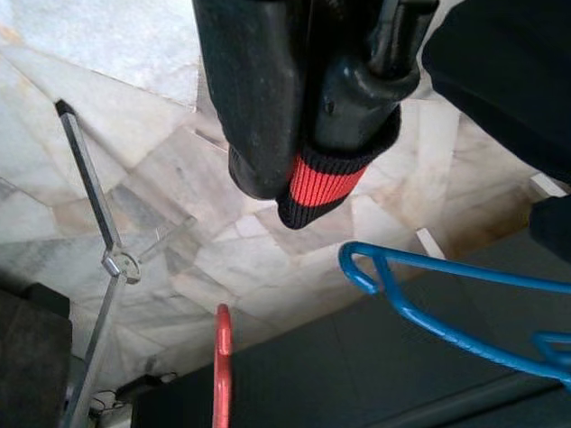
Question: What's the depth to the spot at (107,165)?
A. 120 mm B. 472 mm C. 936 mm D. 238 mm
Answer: C. 936 mm

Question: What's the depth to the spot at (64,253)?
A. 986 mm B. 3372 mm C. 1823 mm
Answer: A. 986 mm

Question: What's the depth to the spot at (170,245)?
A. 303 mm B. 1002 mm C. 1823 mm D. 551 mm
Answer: B. 1002 mm

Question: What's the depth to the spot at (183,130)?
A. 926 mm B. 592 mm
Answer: A. 926 mm

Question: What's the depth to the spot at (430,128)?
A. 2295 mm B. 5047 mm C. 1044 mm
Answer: C. 1044 mm

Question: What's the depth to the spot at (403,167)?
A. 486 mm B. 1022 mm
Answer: B. 1022 mm

